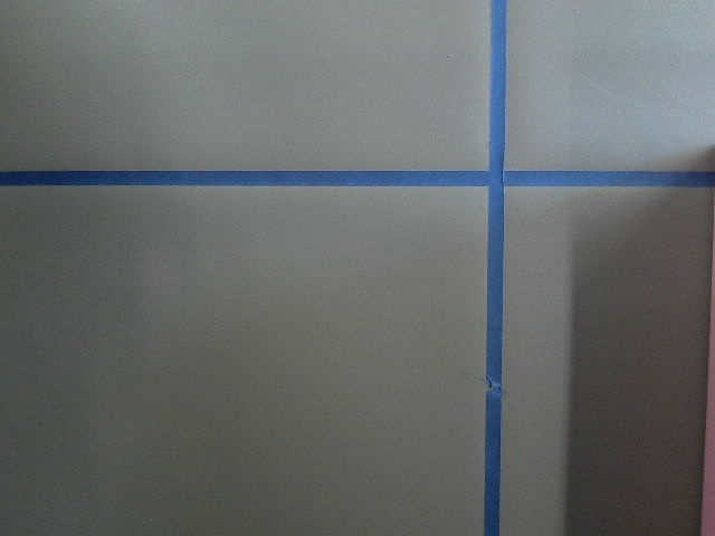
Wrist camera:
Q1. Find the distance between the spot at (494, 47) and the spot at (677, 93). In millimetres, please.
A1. 119mm

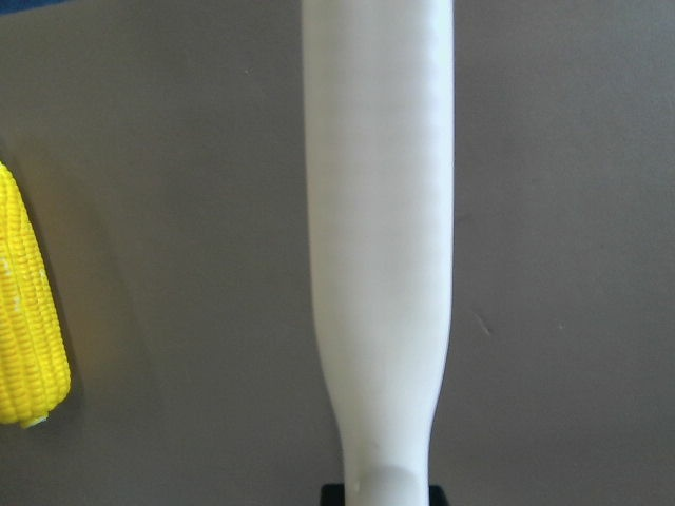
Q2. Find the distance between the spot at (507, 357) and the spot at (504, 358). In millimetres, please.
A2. 2mm

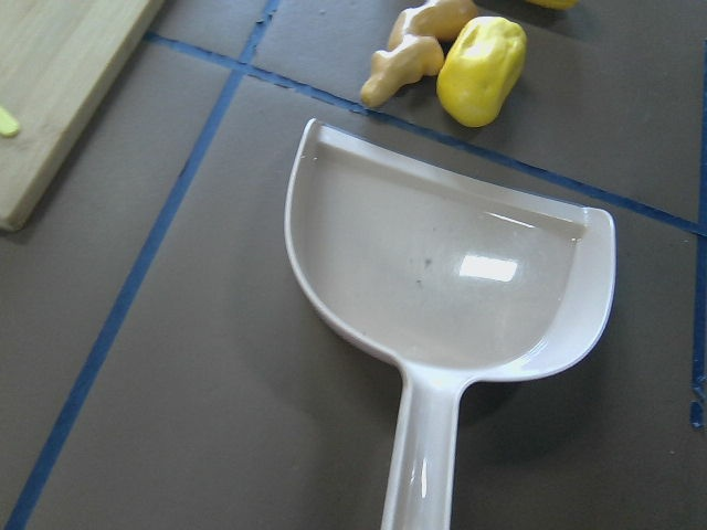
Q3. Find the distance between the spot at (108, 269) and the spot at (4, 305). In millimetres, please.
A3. 62mm

